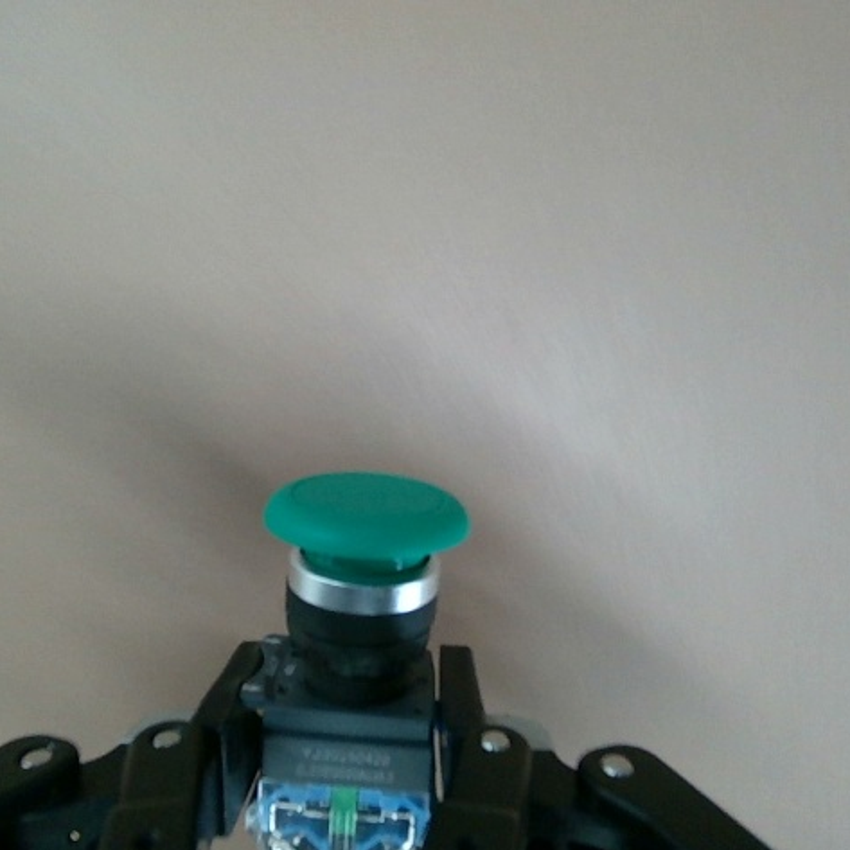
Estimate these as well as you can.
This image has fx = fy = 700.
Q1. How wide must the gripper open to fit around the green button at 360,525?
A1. 38 millimetres

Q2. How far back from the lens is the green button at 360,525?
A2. 127 millimetres

